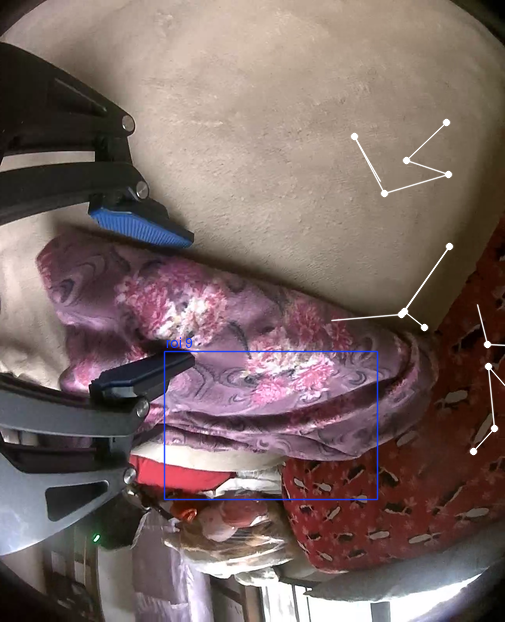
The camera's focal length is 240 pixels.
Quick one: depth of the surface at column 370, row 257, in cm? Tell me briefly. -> The depth is 15.4cm.
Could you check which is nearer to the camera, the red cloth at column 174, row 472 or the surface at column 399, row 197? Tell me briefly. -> The surface at column 399, row 197 is the nearer one.
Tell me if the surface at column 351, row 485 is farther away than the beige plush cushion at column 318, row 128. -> Yep.
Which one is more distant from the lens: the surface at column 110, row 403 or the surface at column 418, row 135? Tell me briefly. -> The surface at column 418, row 135, it's more distant.
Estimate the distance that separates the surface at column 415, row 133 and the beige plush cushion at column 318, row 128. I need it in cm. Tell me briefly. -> Close to 7.2cm.
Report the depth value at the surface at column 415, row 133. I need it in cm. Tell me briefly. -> 9.7cm, roughly.
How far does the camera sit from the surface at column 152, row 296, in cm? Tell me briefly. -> I'd estimate 10.7cm.
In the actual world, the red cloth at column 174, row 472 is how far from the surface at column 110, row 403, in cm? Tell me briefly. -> Roughly 64.4cm.
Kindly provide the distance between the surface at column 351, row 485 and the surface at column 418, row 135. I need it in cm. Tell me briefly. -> Approximately 43.2cm.
